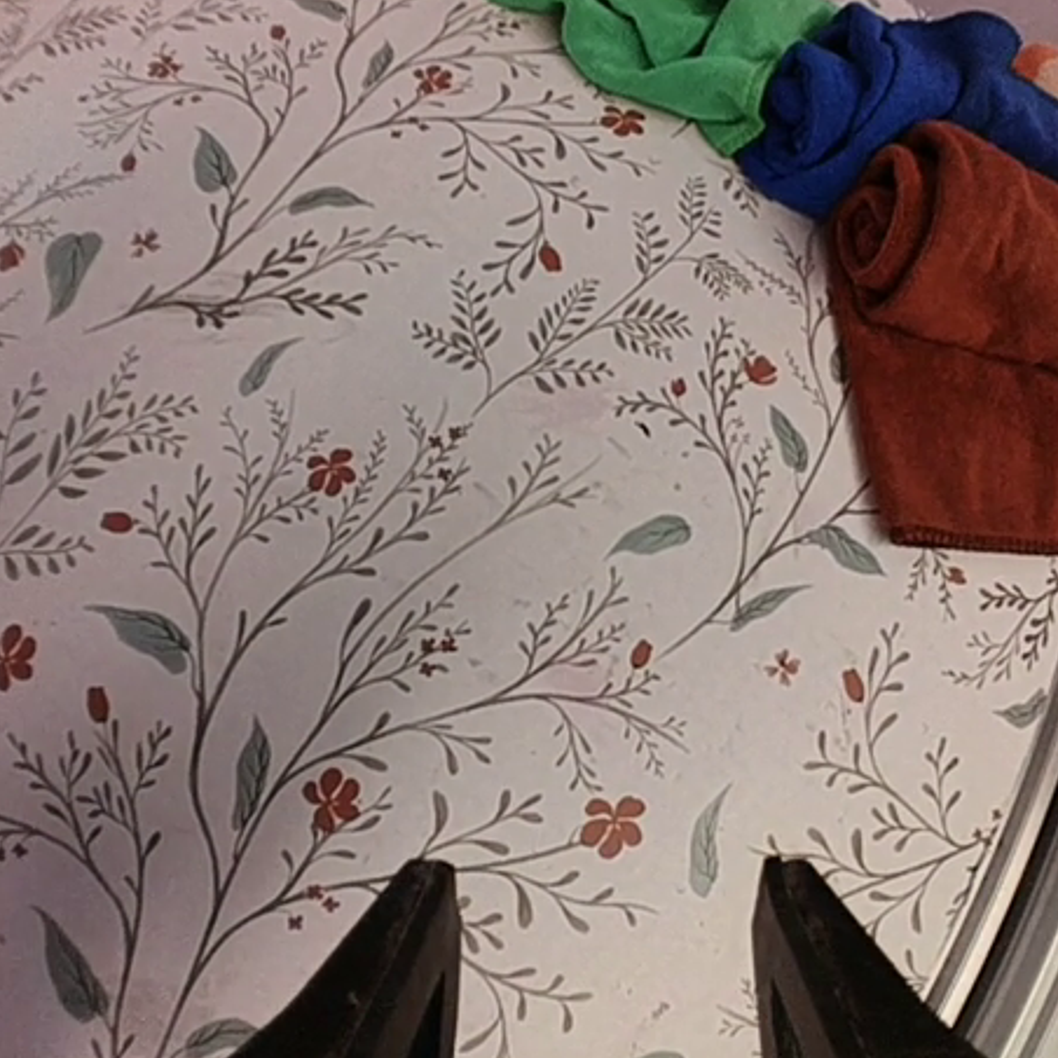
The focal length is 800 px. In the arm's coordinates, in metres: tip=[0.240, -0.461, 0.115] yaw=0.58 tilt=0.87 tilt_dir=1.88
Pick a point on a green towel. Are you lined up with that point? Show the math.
Green towel: pixel (672, 24)
Going straight down, the gripper lands at: (483, 845)
Gap right in the image ≈ 0.049 m
Gap up in the image ≈ 0.286 m
Image right, in the arm's axes = (cos(yaw), sin(yaw)) = (cos(0.58), sin(0.58)) = (0.836, 0.548)
Image up, in the arm's axes = (-sin(yaw), cos(yaw)) = (-0.548, 0.836)
Move = gap right * image right + gap up * image up = 0.049 * (0.836, 0.548) + 0.286 * (-0.548, 0.836) = (-0.116, 0.266) m
Goal = tip + move = (0.240, -0.461) + (-0.116, 0.266) = (0.124, -0.195) m
Distance to move = sqrt((-0.116)^2 + 0.266^2) = 0.290 m
Lined up (within 0.02 m)? 0.290 >= 0.02, so no
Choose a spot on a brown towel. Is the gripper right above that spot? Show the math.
Brown towel: pixel (991, 293)
Going straight down, the gripper lands at: (483, 845)
Gap right in the image ≈ 0.166 m
Gap up in the image ≈ 0.179 m
Image right, in the arm's axes = (cos(yaw), sin(yaw)) = (cos(0.58), sin(0.58)) = (0.836, 0.548)
Image up, in the arm's axes = (-sin(yaw), cos(yaw)) = (-0.548, 0.836)
Move = gap right * image right + gap up * image up = 0.166 * (0.836, 0.548) + 0.179 * (-0.548, 0.836) = (0.041, 0.241) m
Goal = tip + move = (0.240, -0.461) + (0.041, 0.241) = (0.281, -0.220) m
Distance to move = sqrt(0.041^2 + 0.241^2) = 0.244 m
Lined up (within 0.02 m)? 0.244 >= 0.02, so no
